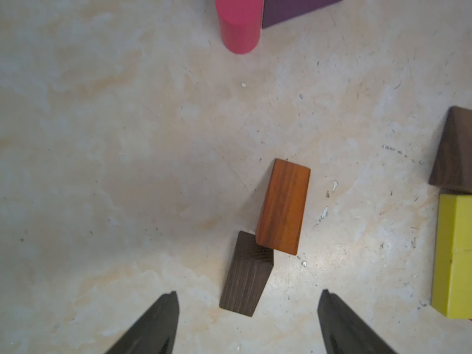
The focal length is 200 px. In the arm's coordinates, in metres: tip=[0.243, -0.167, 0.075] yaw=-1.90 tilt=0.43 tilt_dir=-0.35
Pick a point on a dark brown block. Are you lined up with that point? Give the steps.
Dark brown block: pixel (247, 276)
Going straight down, the gripper lands at: (242, 259)
Error right in the picture ≈ 0.003 m
Error up in the picture ≈ -0.013 m
Picture right, in the arm's axes = (cos(yaw), sin(yaw)) = (cos(-1.90), sin(-1.90)) = (-0.323, -0.946)
Picture up, in the arm's axes = (-sin(yaw), cos(yaw)) = (0.946, -0.323)
Move = error right × picture right + error up × picture up = 0.003 × (-0.323, -0.946) + (-0.013) × (0.946, -0.323) = (-0.013, 0.001) m
Target = tip + move = (0.243, -0.167) + (-0.013, 0.001) = (0.230, -0.166) m
Length of the move = √((-0.013)² + 0.001²) = 0.013 m
Lined up (within 0.02 m)? 0.013 < 0.02, so yes
